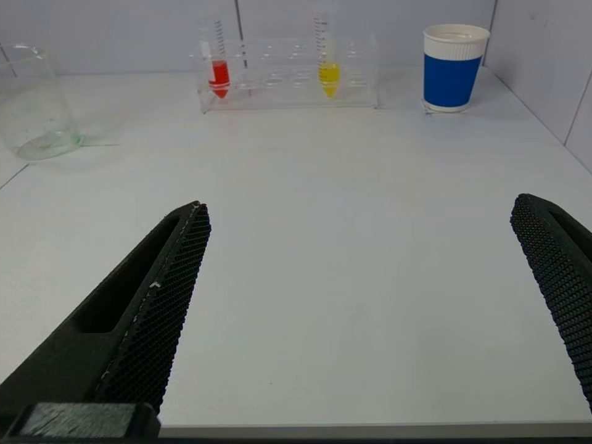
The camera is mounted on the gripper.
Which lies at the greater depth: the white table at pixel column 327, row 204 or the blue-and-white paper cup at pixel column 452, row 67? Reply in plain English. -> It would be the blue-and-white paper cup.
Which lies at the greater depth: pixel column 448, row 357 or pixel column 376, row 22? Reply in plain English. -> It would be pixel column 376, row 22.
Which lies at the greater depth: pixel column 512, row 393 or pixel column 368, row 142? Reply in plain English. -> It would be pixel column 368, row 142.
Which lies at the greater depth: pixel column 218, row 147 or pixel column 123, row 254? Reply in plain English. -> It would be pixel column 218, row 147.
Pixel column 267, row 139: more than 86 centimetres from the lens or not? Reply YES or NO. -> NO
